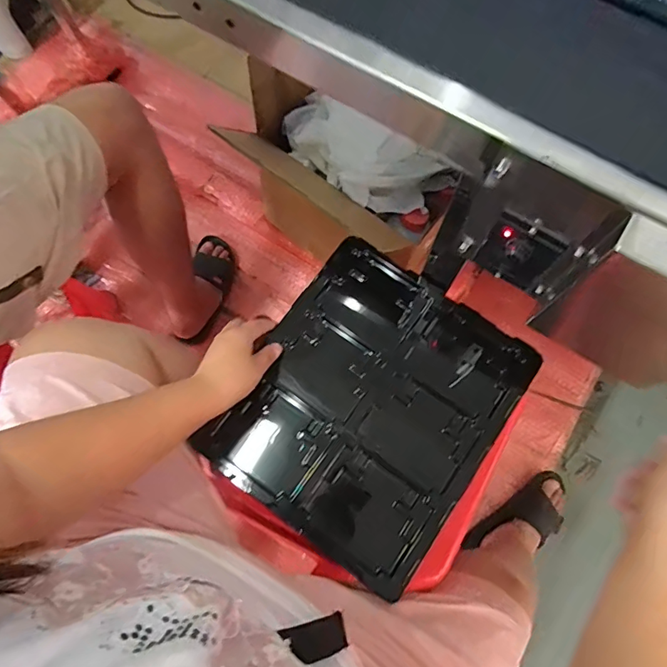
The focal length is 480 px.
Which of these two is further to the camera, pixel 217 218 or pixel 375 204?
pixel 217 218

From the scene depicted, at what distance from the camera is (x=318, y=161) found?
0.849m

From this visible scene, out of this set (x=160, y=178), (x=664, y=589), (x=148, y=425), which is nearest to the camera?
(x=664, y=589)

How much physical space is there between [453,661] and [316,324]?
37.7 centimetres

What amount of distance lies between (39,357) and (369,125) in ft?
1.902

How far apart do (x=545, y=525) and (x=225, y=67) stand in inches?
52.89

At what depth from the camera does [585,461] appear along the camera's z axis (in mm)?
1018

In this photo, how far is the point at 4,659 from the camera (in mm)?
172

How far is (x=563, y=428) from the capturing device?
39.81 inches

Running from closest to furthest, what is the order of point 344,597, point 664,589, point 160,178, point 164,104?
point 664,589 < point 344,597 < point 160,178 < point 164,104

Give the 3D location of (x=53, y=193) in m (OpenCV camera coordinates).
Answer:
(-0.338, -0.169, 0.580)

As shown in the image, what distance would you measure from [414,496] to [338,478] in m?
0.084

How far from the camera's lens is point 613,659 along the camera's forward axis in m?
0.298

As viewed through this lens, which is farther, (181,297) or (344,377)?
(181,297)

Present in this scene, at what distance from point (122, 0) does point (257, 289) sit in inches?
36.20

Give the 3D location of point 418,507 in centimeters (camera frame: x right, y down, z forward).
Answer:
(9.1, 18.7, 51.3)

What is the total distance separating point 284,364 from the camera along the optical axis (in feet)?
1.869

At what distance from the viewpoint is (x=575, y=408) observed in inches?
40.04

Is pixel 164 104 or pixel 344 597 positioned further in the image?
pixel 164 104

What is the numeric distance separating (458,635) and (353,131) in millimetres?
717

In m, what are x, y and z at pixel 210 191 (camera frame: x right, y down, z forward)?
(-0.290, -0.333, 1.125)

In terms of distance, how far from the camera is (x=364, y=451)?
53.7 cm

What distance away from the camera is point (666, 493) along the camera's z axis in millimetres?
353
